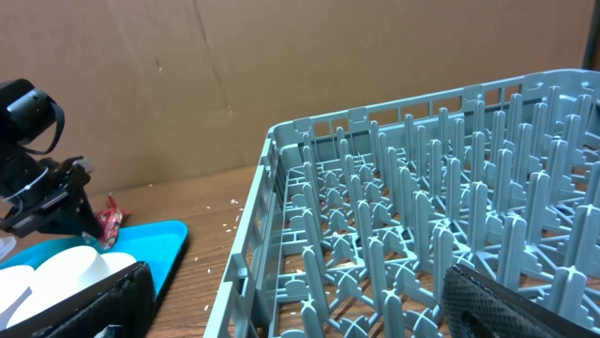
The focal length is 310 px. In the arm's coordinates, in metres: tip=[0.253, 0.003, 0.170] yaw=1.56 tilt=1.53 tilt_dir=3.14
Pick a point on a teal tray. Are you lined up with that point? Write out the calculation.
Teal tray: at (153, 240)
Spot straight below the gripper: below the image
Error right in the image ≈ -0.260 m
Error up in the image ≈ 0.288 m
Image right, in the arm's axes = (cos(yaw), sin(yaw)) = (cos(1.56), sin(1.56)) = (0.011, 1.000)
Image up, in the arm's axes = (-sin(yaw), cos(yaw)) = (-1.000, 0.011)
Move = error right × image right + error up × image up = -0.260 × (0.011, 1.000) + 0.288 × (-1.000, 0.011) = (-0.291, -0.257) m
New position = tip + move = (0.253, 0.003) + (-0.291, -0.257) = (-0.038, -0.254) m
Length of the move = √((-0.291)² + (-0.257)²) = 0.388 m
Lined up (within 0.02 m)? 0.388 ≥ 0.02, so no
